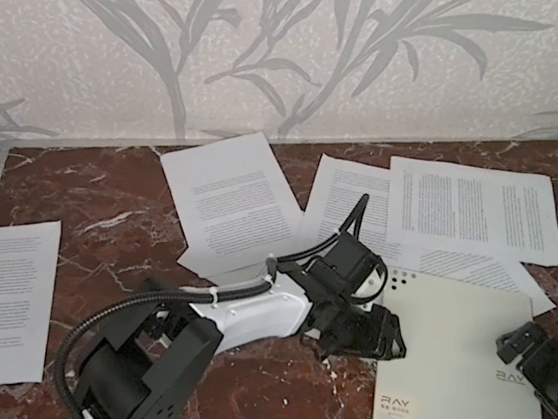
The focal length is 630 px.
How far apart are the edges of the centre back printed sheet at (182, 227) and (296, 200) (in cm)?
21.3
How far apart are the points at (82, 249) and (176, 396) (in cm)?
59.8
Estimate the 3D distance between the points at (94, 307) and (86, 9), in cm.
49.2
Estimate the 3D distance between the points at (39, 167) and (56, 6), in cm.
31.9
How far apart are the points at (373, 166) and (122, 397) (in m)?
0.782
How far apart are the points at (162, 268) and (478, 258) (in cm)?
53.8
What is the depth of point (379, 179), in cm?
118.5
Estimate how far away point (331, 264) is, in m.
0.795
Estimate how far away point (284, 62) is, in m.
1.137
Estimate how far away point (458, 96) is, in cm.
120.7
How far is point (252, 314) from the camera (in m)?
0.634
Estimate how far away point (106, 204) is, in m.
1.147
